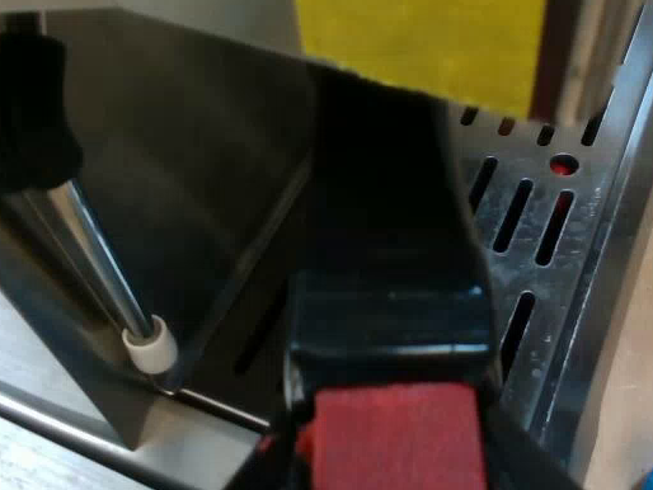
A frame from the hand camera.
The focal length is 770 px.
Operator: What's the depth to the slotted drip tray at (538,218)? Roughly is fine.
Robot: ~28 cm
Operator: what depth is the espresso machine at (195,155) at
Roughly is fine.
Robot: ~23 cm
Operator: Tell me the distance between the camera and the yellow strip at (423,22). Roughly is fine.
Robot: ~8 cm
